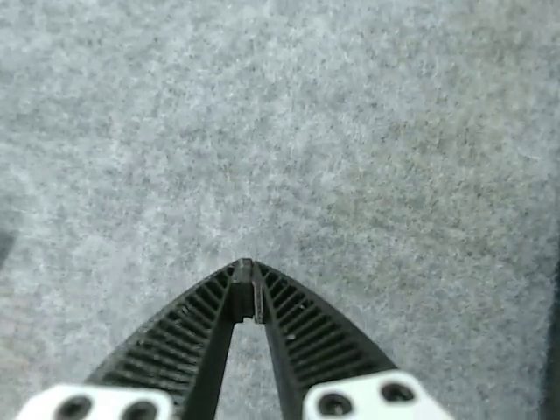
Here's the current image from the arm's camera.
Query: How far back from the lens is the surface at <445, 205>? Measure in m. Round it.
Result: That's 0.14 meters.
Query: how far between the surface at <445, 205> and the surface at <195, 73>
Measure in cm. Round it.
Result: 10 centimeters
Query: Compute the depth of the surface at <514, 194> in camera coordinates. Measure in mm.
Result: Looks like 139 millimeters.
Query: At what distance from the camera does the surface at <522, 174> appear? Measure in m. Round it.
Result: It's 0.14 meters away.
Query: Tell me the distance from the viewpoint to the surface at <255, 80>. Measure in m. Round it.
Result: About 0.13 meters from the camera.
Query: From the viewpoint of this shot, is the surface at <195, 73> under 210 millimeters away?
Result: Yes.
